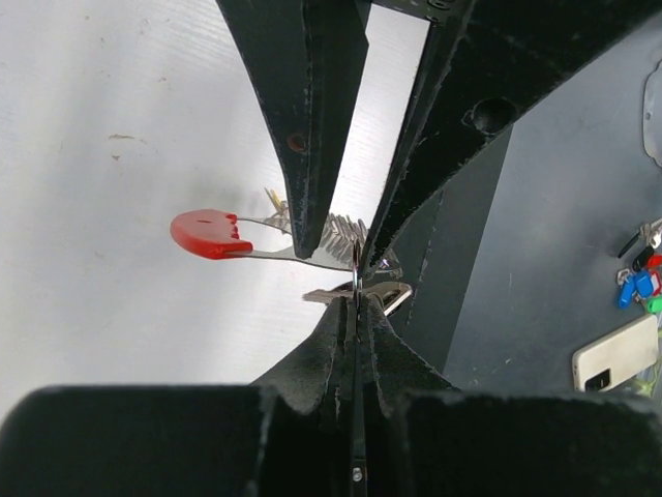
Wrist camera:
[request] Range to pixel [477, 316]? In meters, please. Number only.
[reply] 0.511
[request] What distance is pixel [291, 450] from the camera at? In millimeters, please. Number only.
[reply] 43
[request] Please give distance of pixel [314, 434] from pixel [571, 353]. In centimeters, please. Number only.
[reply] 63.5
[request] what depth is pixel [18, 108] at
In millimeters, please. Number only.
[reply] 338
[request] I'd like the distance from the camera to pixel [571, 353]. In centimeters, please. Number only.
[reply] 57.7
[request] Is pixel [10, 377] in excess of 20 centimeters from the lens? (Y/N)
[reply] Y
